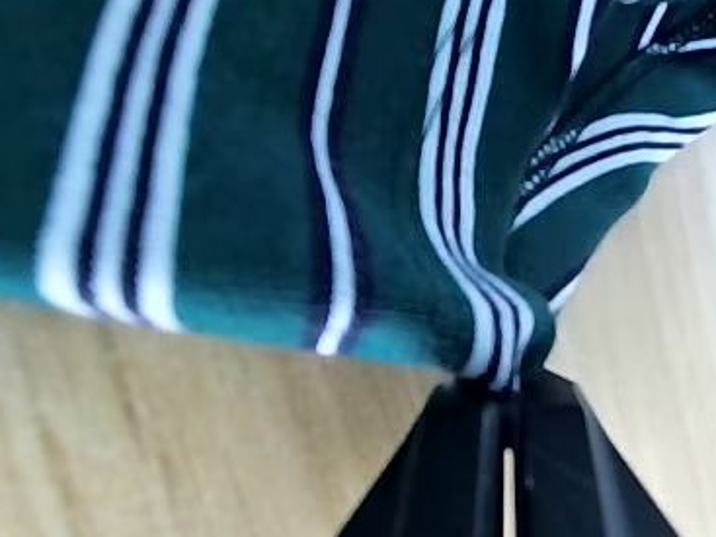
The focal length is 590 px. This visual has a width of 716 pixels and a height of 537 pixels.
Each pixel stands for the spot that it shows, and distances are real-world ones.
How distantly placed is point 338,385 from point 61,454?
0.136 ft

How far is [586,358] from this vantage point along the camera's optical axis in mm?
114

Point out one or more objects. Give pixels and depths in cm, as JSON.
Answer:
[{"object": "pinched fabric", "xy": [461, 127], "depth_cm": 10.7}]

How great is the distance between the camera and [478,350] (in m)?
0.090

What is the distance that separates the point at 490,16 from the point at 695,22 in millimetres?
51

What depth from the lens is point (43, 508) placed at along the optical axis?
0.294 ft

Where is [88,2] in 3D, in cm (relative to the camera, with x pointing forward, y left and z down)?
(10.1, 3.9, -3.9)

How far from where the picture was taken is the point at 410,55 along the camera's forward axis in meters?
0.107

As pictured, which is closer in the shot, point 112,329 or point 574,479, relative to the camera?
point 574,479

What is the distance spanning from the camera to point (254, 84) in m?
0.097

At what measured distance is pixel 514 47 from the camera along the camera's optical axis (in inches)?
4.49

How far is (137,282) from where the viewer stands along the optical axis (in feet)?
0.301

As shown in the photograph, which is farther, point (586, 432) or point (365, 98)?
point (365, 98)

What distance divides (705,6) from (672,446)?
9.8 cm

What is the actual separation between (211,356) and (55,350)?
20 millimetres

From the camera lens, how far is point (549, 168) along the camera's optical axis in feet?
0.379

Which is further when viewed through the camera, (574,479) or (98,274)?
(98,274)

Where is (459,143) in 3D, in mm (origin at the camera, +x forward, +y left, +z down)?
(107, -18, -22)
